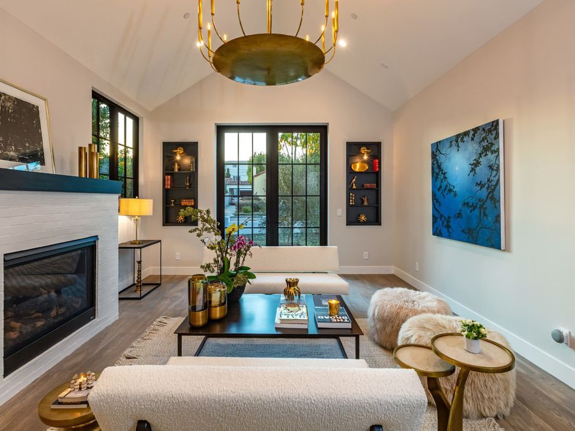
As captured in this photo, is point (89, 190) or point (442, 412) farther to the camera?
point (89, 190)

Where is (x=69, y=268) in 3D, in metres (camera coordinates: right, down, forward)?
(-1.84, 0.45, 2.66)

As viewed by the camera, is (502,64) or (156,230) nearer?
(502,64)

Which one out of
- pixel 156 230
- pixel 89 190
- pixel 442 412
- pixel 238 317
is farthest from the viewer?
pixel 156 230

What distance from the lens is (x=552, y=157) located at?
242 centimetres

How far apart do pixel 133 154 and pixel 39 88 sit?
2.09m

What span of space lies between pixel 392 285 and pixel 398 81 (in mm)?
2870

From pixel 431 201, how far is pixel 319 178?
6.48 ft

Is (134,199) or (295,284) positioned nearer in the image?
(295,284)

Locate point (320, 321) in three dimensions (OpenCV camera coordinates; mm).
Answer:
(214, 701, 2161)

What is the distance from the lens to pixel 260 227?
553 cm

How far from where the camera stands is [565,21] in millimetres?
2295

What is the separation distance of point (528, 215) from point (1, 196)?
12.3ft

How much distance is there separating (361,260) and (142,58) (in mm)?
4306

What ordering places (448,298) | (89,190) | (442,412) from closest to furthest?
1. (442,412)
2. (89,190)
3. (448,298)

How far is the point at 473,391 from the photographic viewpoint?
186 cm

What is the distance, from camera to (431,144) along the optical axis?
163 inches

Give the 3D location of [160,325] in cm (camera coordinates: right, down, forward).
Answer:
(-125, 108, 313)

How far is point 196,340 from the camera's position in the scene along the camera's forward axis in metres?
2.79

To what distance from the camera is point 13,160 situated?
7.82ft

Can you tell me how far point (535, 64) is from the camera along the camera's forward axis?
255 cm

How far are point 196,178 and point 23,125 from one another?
2.82 m

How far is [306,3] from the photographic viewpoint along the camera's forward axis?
3.90 metres
